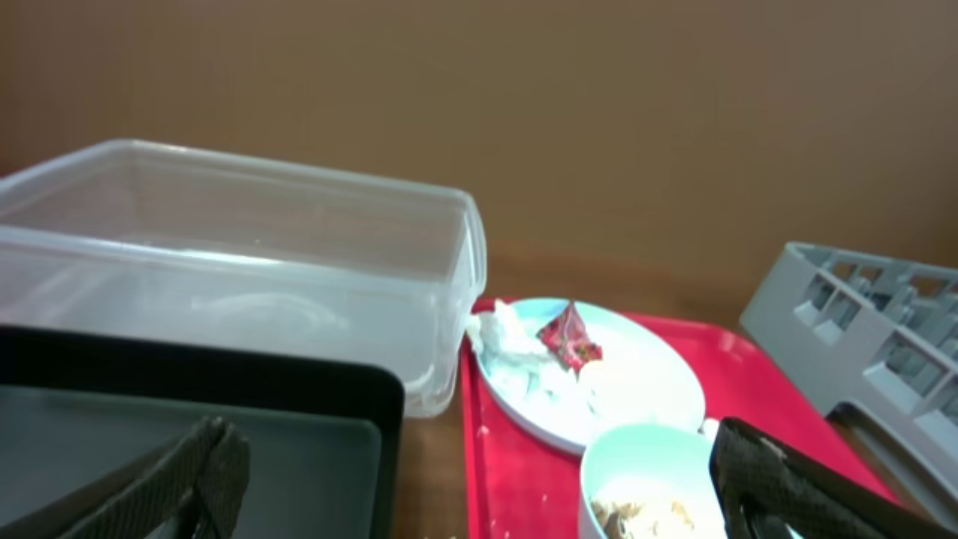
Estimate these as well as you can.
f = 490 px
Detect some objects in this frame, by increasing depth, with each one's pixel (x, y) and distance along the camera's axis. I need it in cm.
1. red tray: [520, 487]; 29.9 cm
2. white bowl: [665, 463]; 30.2 cm
3. black plastic bin: [324, 436]; 30.6 cm
4. crumpled white napkin: [499, 339]; 36.2 cm
5. red wrapper: [566, 337]; 38.3 cm
6. white plate: [677, 400]; 38.4 cm
7. gray plastic rack: [874, 336]; 39.1 cm
8. clear plastic container: [130, 238]; 43.0 cm

